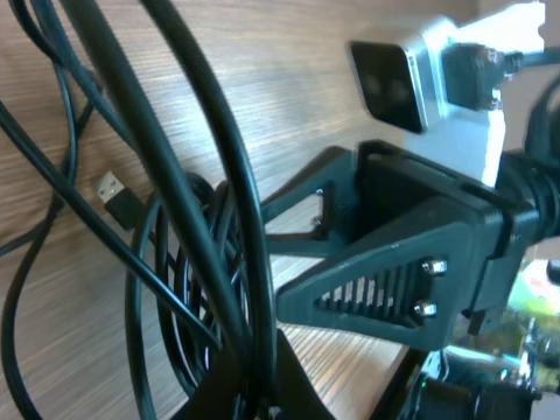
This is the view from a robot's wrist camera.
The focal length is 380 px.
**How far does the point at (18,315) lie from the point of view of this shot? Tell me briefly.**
About 155 mm from the camera.

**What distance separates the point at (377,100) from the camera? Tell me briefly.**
Around 178 mm.

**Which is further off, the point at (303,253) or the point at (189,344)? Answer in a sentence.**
The point at (303,253) is further.

